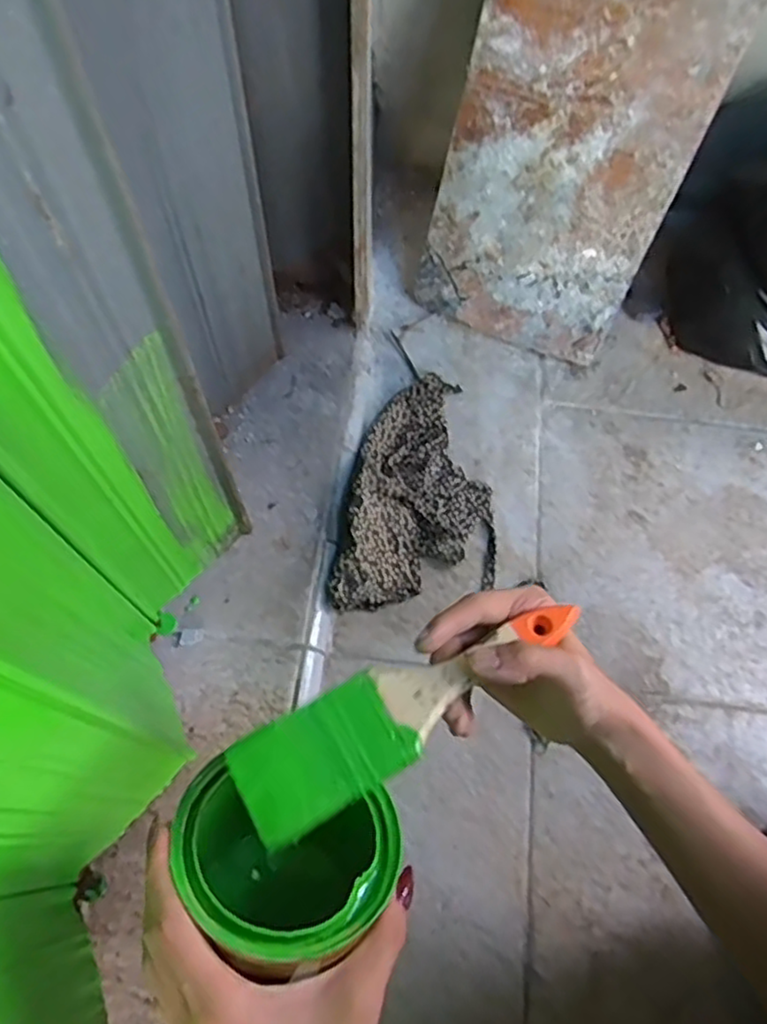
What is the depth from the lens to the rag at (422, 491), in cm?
66.3
